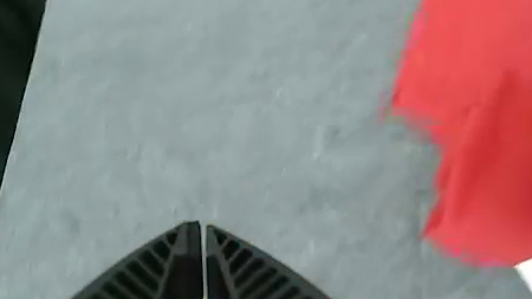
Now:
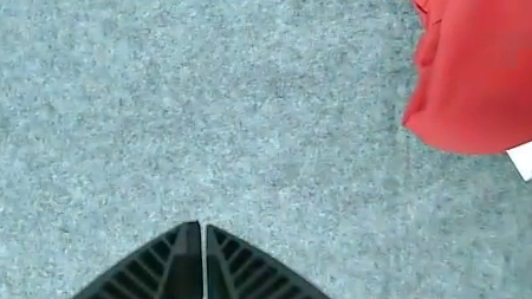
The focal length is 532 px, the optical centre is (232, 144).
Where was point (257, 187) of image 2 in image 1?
hidden
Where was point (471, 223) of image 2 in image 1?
out of view
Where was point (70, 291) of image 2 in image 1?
out of view
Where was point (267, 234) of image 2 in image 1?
out of view
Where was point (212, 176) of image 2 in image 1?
hidden
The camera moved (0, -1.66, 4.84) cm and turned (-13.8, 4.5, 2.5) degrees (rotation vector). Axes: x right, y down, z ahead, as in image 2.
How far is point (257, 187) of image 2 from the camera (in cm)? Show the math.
Match in image 1: hidden, so can't triangulate
Depth by eye: about 31.2 cm
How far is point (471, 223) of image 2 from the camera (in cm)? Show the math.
Match in image 1: out of view, so can't triangulate
Depth by eye: about 26.6 cm
